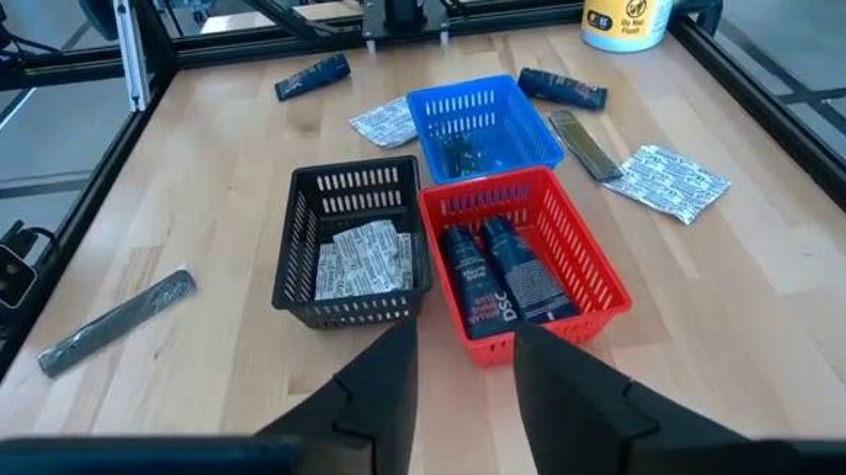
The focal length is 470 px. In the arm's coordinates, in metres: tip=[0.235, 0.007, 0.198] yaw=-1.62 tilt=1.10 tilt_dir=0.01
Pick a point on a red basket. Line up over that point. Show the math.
Red basket: pixel (523, 195)
Spot straight below the gripper: below the image
Offset right in the image ≈ 0.055 m
Offset up in the image ≈ 0.253 m
Image right, in the arm's axes = (cos(yaw), sin(yaw)) = (cos(-1.62), sin(-1.62)) = (-0.049, -0.999)
Image up, in the arm's axes = (-sin(yaw), cos(yaw)) = (0.999, -0.049)
Move = offset right * image right + offset up * image up = 0.055 * (-0.049, -0.999) + 0.253 * (0.999, -0.049) = (0.250, -0.067) m
Goal = tip + move = (0.235, 0.007) + (0.250, -0.067) = (0.485, -0.060) m
Distance to move = sqrt(0.250^2 + (-0.067)^2) = 0.259 m
Lined up already (within 0.02 m)? 0.259 >= 0.02, so no
